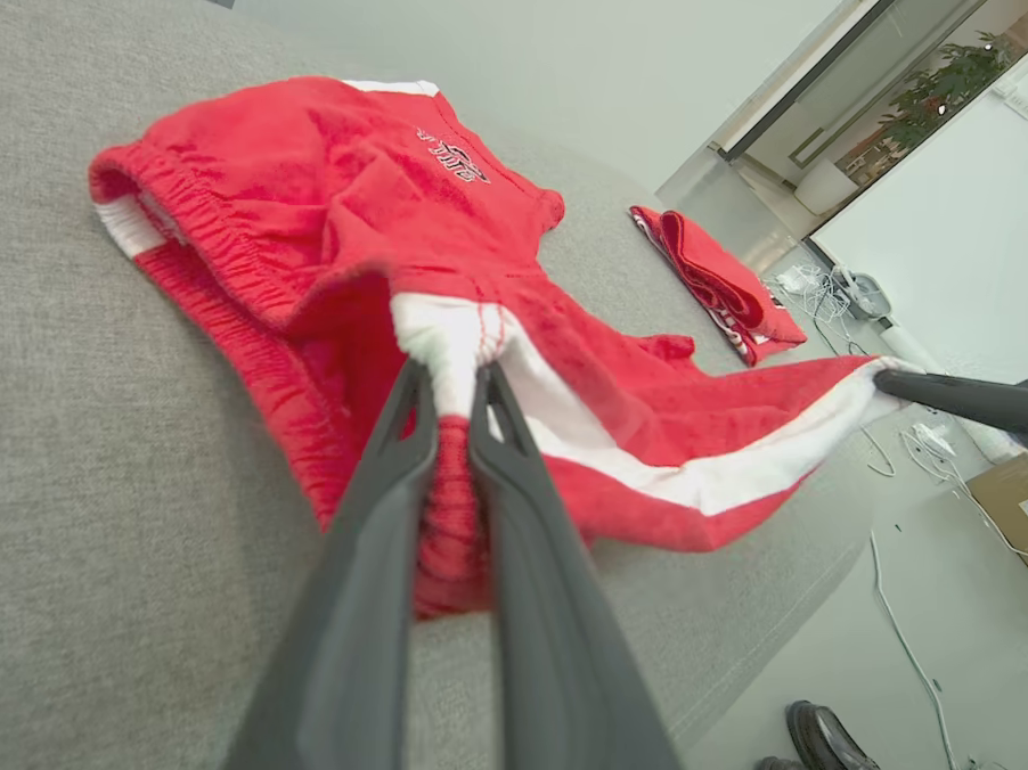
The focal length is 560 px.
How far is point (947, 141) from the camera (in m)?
2.924
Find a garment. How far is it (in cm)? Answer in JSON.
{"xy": [320, 213], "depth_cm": 21.6}
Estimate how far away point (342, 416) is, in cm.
16.7
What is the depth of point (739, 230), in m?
2.809
